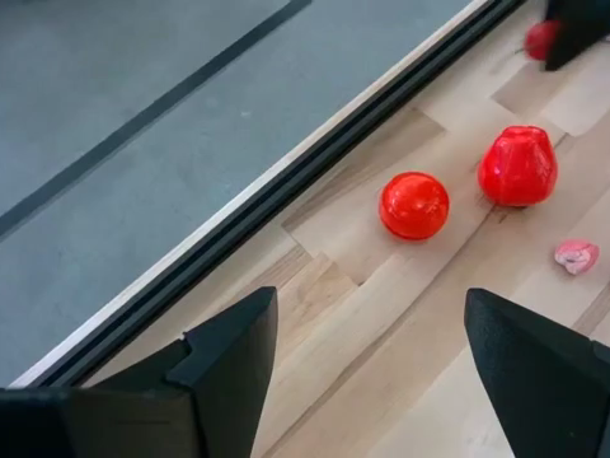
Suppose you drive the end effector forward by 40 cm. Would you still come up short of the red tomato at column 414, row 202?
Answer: no
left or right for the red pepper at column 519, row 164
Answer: Hmm, right.
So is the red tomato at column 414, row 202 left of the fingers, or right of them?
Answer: Easy: right.
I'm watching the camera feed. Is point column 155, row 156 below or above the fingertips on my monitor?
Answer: In the photo, point column 155, row 156 is above the fingertips.
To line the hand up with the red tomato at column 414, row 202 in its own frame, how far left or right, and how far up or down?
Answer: Move 4.9 cm to the right and 2.9 cm down.
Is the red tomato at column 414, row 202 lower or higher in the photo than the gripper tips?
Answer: The red tomato at column 414, row 202 is higher in the photo.
